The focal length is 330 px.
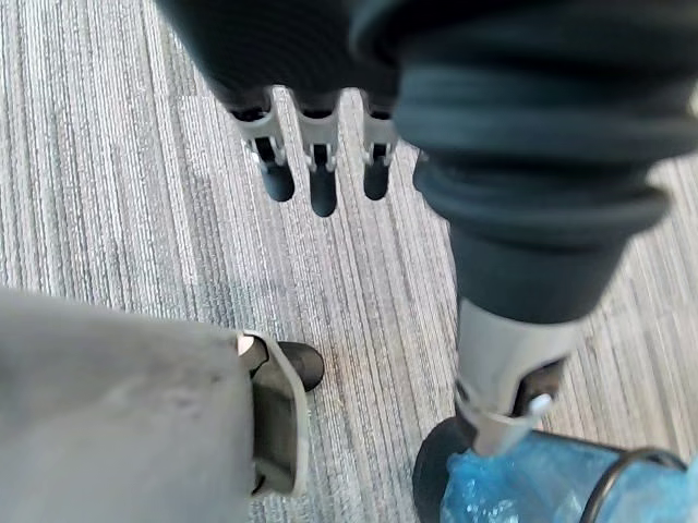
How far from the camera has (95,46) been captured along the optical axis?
39.7cm

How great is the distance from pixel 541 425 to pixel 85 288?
2.130 feet

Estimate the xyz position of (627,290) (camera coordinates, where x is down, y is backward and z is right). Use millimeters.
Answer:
(45, -677, 551)

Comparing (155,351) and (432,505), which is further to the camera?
(432,505)

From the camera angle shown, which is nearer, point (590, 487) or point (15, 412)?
point (15, 412)

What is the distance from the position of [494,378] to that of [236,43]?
0.081 meters

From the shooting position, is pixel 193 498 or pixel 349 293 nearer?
pixel 193 498

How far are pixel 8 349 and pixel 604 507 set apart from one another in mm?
373

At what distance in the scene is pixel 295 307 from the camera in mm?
424

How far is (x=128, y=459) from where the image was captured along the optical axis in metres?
0.091

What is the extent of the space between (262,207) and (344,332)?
19.8cm

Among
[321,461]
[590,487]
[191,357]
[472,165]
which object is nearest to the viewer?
[472,165]

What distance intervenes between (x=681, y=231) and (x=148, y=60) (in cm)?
113.4

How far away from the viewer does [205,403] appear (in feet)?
0.349

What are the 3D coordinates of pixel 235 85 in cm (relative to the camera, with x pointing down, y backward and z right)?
(-4.0, -7.3, -2.7)

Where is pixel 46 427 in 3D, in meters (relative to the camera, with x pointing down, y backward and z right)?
(0.040, -0.081, -0.077)

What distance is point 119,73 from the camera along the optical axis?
1.316 feet

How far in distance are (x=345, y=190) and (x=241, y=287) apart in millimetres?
202

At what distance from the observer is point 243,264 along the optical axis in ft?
1.353

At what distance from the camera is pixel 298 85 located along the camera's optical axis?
6.8 cm

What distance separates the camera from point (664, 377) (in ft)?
2.207

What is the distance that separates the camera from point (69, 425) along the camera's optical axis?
84 mm

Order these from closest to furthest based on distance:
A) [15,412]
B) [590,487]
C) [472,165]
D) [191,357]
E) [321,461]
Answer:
1. [472,165]
2. [15,412]
3. [191,357]
4. [590,487]
5. [321,461]
